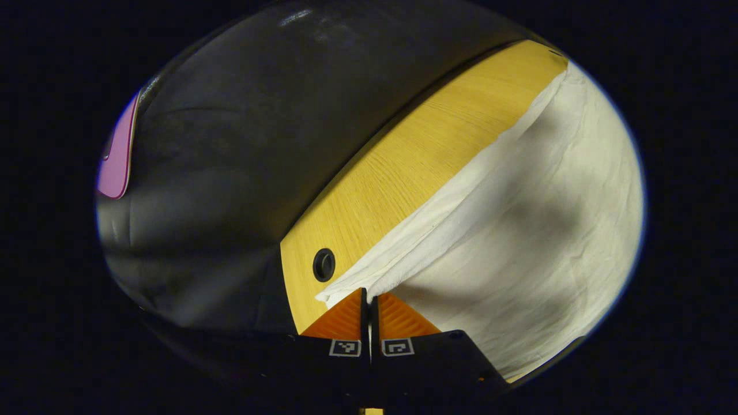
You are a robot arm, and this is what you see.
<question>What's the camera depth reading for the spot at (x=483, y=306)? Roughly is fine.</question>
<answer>104 millimetres</answer>
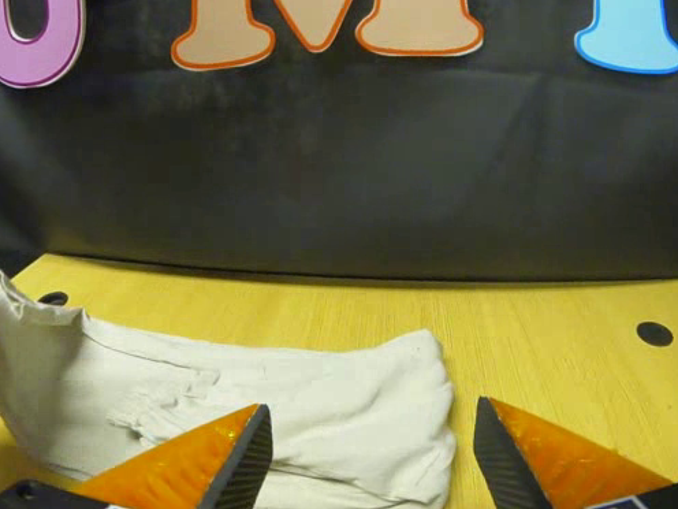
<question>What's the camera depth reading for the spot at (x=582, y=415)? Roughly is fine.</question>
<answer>383 millimetres</answer>
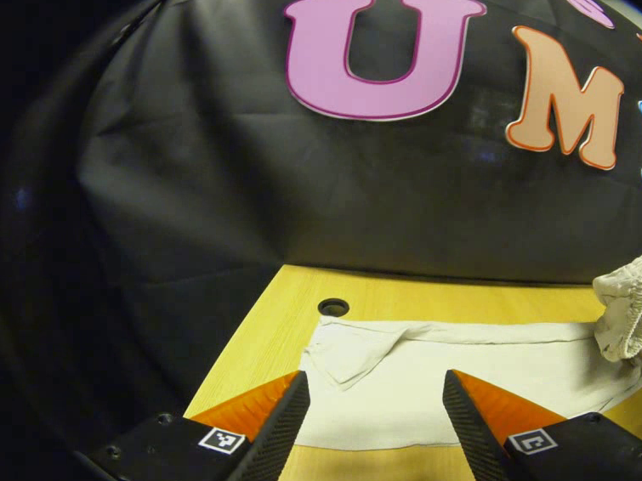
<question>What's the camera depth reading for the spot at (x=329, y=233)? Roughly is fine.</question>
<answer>498 millimetres</answer>
